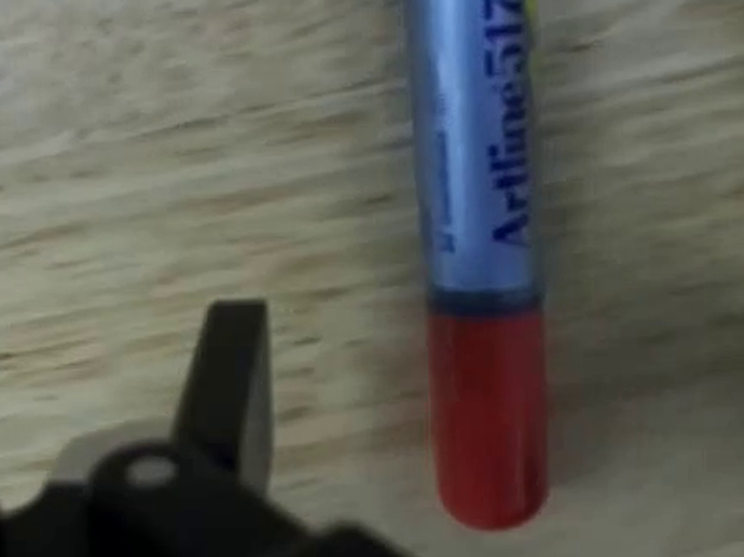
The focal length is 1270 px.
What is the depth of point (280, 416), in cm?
20.5
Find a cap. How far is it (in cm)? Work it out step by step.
Pixel: (484, 347)
Endpoints: (433, 422), (546, 417)
Span in the image = √((546 - 433)² + (422 - 417)²) = 113 px
True span ≈ 1.7 cm
Depth = focal length · true span / span in the image = 1270 · 1.7 / 113 = 19.1 cm
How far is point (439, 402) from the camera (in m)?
0.19
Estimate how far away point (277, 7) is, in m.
0.19
